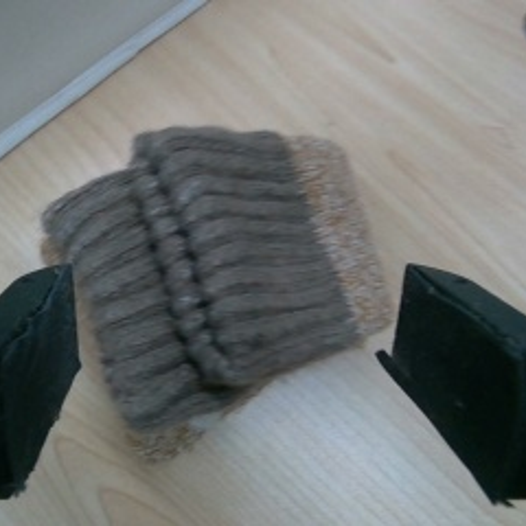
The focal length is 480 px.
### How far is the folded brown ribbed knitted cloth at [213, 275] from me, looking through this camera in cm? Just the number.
14.0

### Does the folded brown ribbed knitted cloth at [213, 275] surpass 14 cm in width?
No

